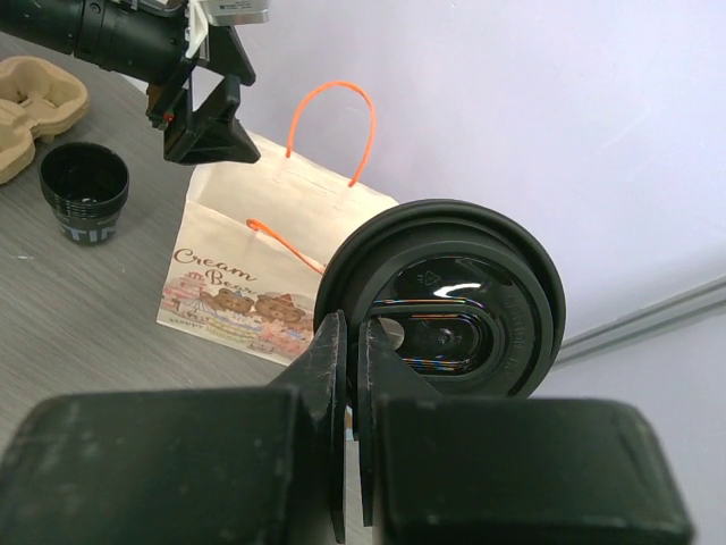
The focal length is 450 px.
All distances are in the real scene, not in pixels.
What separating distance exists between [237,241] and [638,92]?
44.7cm

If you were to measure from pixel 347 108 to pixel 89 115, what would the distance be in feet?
1.314

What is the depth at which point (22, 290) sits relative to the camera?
530 mm

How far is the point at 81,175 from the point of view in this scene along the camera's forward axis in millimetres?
549

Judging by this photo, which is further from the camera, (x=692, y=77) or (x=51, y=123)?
(x=51, y=123)

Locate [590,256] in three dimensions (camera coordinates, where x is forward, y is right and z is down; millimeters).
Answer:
(625, 320, -22)

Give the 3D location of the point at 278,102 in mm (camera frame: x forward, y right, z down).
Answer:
(687, -134, -262)

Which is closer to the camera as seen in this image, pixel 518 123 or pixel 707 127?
pixel 707 127

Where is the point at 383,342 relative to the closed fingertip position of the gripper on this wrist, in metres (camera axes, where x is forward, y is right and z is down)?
(-0.036, 0.008, 0.000)

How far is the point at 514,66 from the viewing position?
1.666 ft

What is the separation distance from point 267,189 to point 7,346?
13.72 inches

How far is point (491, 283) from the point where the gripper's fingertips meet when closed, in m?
0.048

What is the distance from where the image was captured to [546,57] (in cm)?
48.8

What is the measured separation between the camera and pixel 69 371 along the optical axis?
0.516 metres

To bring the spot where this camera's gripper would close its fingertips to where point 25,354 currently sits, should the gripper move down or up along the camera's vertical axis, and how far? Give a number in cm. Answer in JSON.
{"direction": "down", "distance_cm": 7.7}

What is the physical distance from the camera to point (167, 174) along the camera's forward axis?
0.693 meters

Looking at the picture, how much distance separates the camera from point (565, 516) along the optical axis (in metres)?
0.029

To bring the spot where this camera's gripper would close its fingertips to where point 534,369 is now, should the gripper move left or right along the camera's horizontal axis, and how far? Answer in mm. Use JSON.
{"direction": "right", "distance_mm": 62}

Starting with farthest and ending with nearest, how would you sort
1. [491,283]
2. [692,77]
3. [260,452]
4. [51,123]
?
[51,123]
[692,77]
[491,283]
[260,452]

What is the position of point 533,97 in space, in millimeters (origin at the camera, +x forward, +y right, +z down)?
(521, 199, -206)

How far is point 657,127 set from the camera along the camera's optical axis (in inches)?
19.07

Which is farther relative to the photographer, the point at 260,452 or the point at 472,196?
the point at 472,196

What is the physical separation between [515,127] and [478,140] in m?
0.051

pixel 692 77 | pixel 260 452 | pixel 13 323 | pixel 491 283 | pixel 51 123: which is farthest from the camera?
pixel 51 123

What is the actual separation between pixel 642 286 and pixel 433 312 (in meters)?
0.598

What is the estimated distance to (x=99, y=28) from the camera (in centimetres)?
28.2

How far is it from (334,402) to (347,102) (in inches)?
24.26
